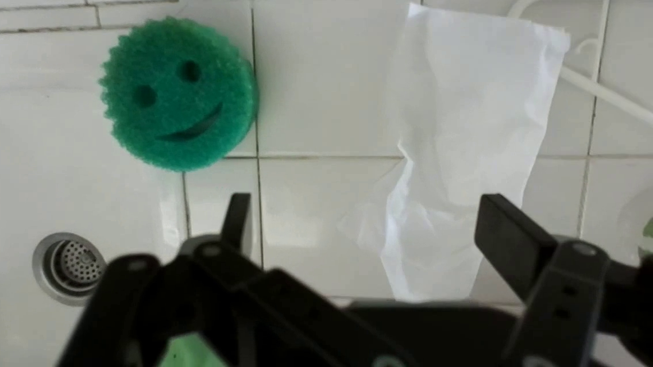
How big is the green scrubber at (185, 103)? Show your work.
Physical size ≈ 9.7 cm
Edge pixels: (119, 37), (231, 149)
Size in the image = √((231 − 119)² + (149 − 37)²) = 158 px
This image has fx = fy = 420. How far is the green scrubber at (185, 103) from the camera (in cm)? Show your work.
Depth = focal length × physical size / size in the image = 420 × 9.7 / 158 = 25.8 cm
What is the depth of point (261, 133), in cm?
30.4
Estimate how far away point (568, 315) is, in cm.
8.4
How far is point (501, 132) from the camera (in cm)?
28.2
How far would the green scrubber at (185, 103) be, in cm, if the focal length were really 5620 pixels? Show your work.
Depth = focal length × physical size / size in the image = 5620 × 9.7 / 158 = 345.0 cm
